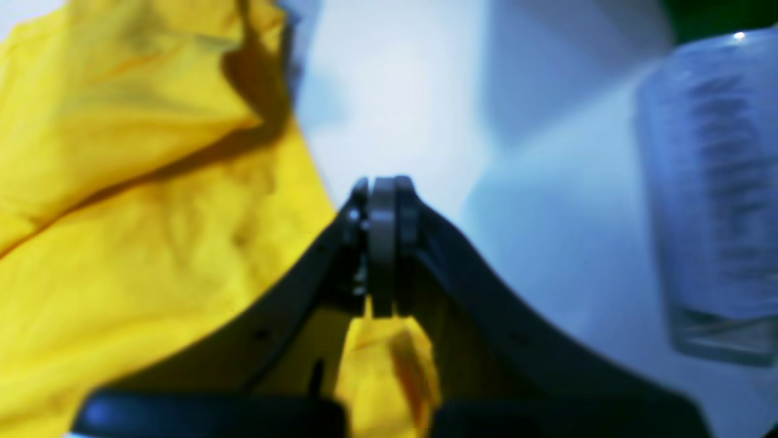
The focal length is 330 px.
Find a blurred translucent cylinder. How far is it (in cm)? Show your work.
Pixel: (710, 200)
Endpoints: (707, 38), (707, 358)
Size in the image = 358 − 38 = 320 px
True size ≈ 16.6 cm
Distance = focal length × true size / size in the image = 330 × 16.6 / 320 = 17.1 cm
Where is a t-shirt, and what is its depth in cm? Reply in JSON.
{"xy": [121, 243], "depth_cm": 18.1}
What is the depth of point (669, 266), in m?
0.17
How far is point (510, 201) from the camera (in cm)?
18.2
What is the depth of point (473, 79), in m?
0.19
